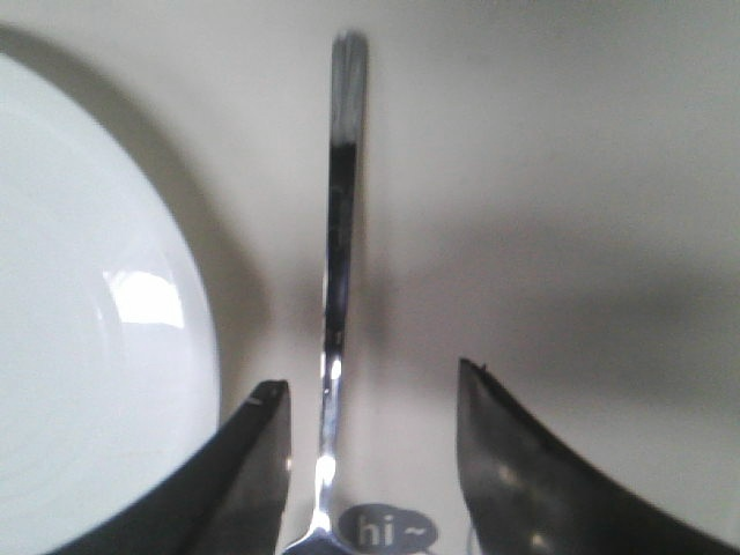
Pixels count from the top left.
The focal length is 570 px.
Input: If a printed copy of the photo were rotated by 180 degrees once, where would the white plate @ x=109, y=369 be, right or left?
Output: right
Input: Suppose the image is mirrored so that its top and bottom trade places. Is the white plate @ x=109, y=369 then on the right or left side?
Output: left
